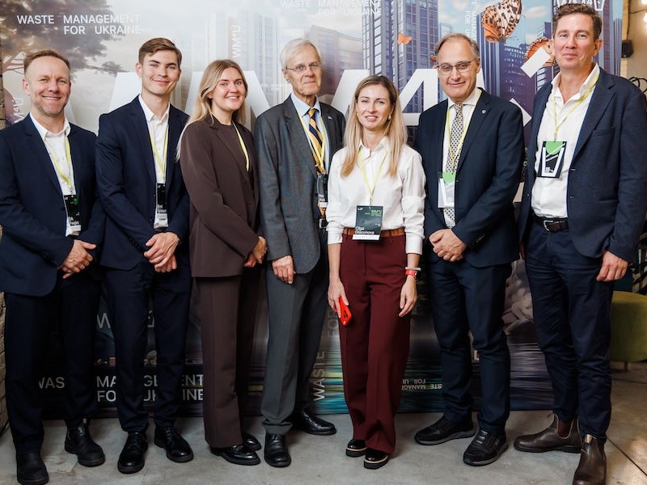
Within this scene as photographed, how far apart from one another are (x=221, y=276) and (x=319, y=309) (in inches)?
24.6

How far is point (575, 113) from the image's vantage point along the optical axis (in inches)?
120

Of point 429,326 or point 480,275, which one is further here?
point 429,326

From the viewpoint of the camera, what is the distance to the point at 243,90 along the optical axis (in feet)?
10.6

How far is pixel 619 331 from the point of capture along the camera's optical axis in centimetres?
473

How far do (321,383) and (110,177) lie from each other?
1746mm

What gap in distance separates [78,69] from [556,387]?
3.16m

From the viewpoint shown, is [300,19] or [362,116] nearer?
[362,116]

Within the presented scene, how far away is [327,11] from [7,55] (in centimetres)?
184

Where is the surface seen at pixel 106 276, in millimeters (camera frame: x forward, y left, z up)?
(3319, 1118, -177)

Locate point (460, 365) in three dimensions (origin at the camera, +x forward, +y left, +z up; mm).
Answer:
(3506, -741, -667)

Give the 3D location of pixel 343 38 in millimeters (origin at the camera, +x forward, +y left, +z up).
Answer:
(3794, -116, 1198)

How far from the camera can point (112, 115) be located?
3.27 meters

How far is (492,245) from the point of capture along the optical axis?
10.6 ft

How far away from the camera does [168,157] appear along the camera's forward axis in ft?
10.9

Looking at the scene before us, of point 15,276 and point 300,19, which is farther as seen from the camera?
point 300,19

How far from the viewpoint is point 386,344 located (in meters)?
3.10

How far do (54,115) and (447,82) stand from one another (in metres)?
1.96

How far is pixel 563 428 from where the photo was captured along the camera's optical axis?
3384mm

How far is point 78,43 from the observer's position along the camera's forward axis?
145 inches

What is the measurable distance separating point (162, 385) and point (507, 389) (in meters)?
1.80
